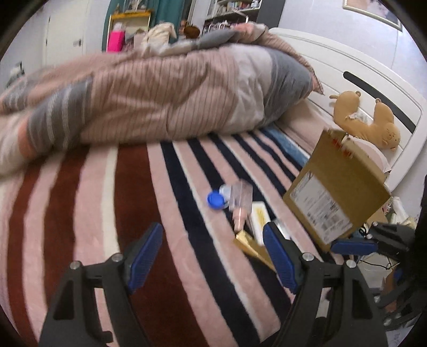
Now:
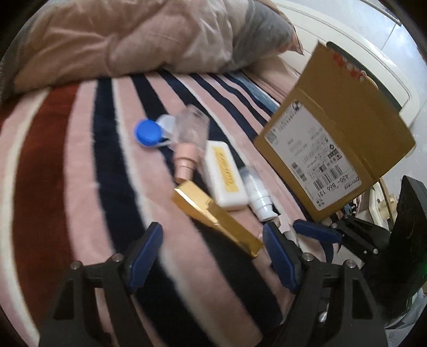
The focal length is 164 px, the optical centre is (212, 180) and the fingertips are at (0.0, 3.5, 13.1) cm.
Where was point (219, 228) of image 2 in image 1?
[259, 257]
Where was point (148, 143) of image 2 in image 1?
[216, 207]
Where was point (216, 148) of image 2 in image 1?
[257, 207]
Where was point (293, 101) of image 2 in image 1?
[308, 171]
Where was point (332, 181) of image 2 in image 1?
[333, 224]
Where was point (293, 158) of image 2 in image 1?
[308, 209]
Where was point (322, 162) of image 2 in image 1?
[326, 212]
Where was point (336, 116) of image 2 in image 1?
[334, 182]
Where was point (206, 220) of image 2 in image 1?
[252, 253]
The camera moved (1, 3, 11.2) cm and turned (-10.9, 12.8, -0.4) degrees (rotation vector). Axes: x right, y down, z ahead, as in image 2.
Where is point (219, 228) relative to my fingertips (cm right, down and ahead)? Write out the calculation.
In image 1: (259, 257)
Lens distortion: too large to triangulate
Estimated depth ≈ 12.7 cm
Right of the camera = (x - centre x) · depth / focal length = (219 - 212) · 12.7 / 164 = 0.5 cm
Down from the camera = (y - centre y) · depth / focal length = (228 - 180) · 12.7 / 164 = 3.7 cm
From the fingertips = (right, down, depth) - fingertips = (0.5, 3.7, 12.7) - (0.0, 3.5, 13.1) = (0.5, 0.2, -0.4) cm
Would closing now pinch that exact spot? yes
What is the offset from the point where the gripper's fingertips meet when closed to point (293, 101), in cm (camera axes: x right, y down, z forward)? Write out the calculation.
In image 1: (308, 171)
Lens distortion: too large to triangulate
Estimated depth ≈ 16.2 cm
Right of the camera ≈ 9.7 cm
Down from the camera ≈ -9.5 cm
From the fingertips = (right, down, depth) - fingertips = (9.7, -9.5, 16.2) - (0.0, 3.5, 13.1) = (9.7, -13.0, 3.1) cm
Would closing now pinch that exact spot? no
